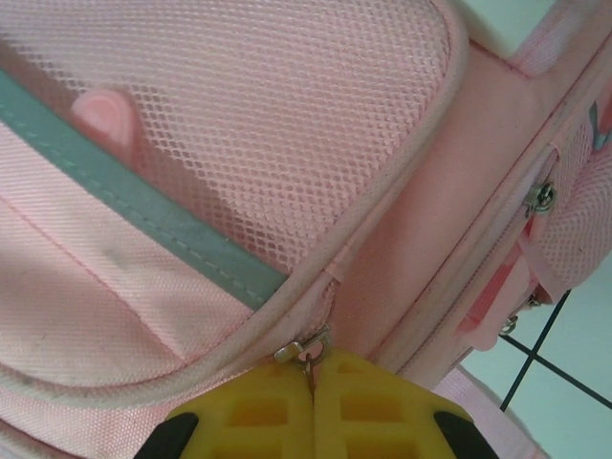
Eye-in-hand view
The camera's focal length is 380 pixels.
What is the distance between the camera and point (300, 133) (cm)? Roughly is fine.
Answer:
9
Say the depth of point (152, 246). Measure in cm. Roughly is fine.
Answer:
9
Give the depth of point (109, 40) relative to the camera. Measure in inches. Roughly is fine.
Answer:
4
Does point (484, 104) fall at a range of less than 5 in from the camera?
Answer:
yep
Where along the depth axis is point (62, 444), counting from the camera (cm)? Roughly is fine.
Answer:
10
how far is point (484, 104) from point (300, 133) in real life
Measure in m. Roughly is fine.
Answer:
0.05
